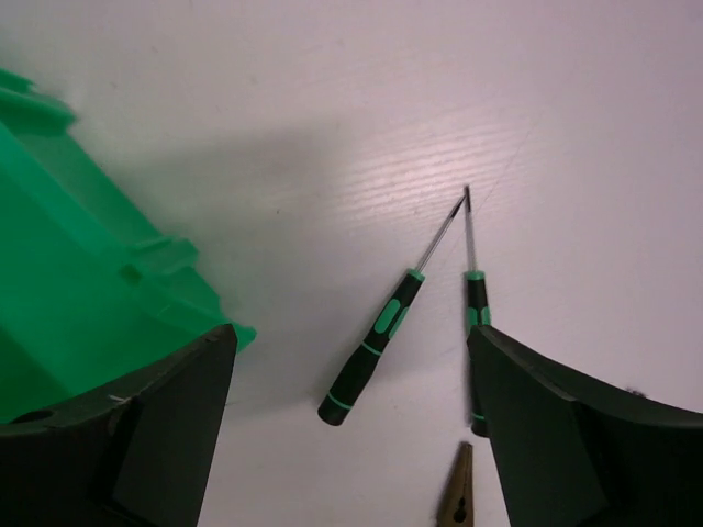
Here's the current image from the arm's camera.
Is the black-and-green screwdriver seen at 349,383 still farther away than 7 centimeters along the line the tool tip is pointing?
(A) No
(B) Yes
A

